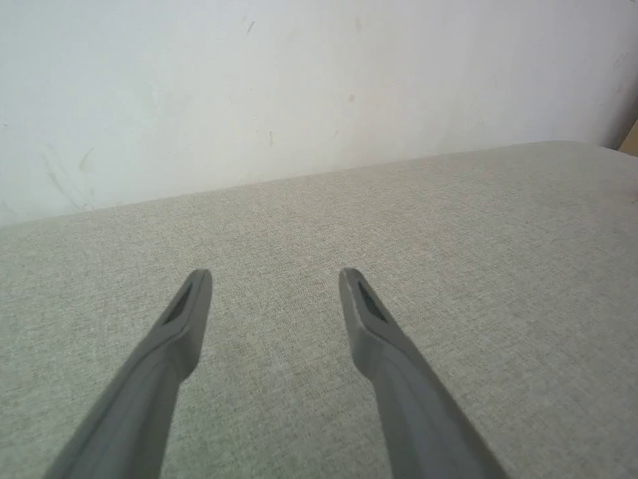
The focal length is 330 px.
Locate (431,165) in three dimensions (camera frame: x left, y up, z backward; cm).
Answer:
(-12.1, 8.1, -36.7)

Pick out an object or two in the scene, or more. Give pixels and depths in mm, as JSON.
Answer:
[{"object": "pale wall", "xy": [197, 100], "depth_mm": 367}]

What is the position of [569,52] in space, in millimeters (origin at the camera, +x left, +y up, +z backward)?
(-491, 367, -660)

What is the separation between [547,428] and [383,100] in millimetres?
467

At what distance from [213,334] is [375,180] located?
0.734 feet

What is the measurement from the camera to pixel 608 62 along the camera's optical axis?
0.744 m

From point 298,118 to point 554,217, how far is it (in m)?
0.313

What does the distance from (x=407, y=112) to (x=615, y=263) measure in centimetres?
38.7

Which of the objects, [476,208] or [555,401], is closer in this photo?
[555,401]

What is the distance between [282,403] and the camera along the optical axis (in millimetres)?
132

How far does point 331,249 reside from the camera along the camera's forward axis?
22.0 cm

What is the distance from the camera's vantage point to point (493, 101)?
2.064 ft

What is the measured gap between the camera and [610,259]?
0.749ft

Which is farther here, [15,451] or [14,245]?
[14,245]

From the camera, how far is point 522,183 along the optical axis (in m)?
0.325

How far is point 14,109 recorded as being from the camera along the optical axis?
0.283m

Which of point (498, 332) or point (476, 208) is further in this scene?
point (476, 208)

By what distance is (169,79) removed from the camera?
13.37 inches
